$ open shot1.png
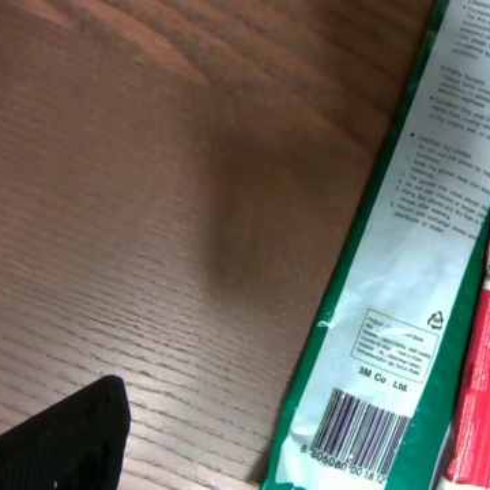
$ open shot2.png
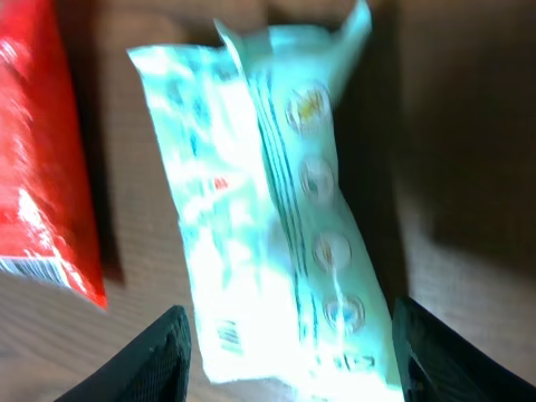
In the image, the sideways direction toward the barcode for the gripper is left.
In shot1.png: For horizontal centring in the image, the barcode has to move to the left.
